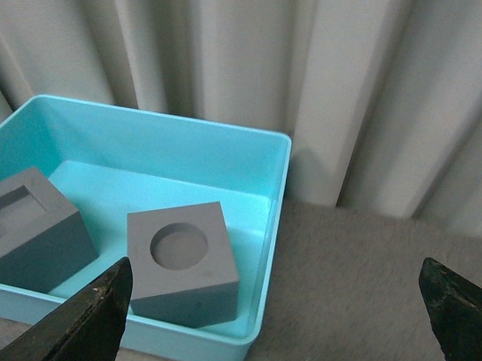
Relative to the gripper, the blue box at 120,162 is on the left.
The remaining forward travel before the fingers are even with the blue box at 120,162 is 0.353 m.
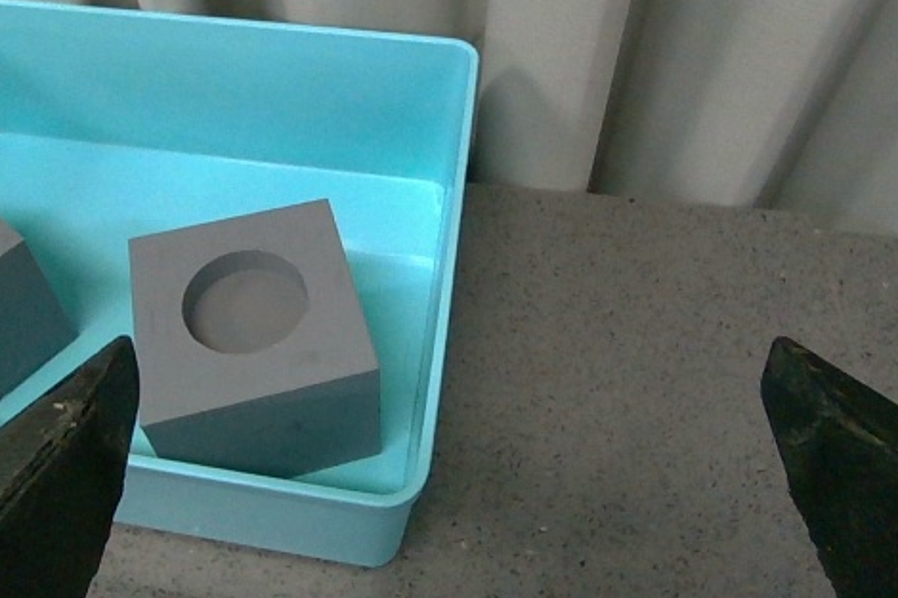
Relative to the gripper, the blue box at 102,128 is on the left.
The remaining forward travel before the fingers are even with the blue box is 0.354 m.
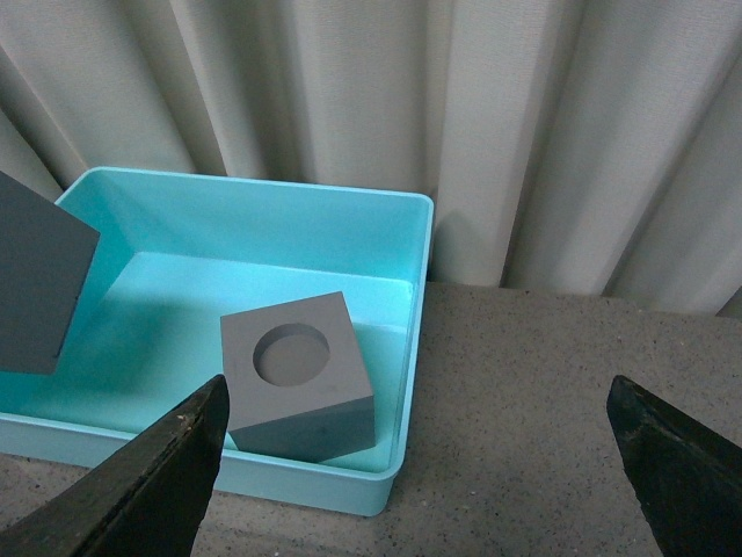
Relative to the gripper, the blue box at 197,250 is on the left.
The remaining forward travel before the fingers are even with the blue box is 0.354 m.
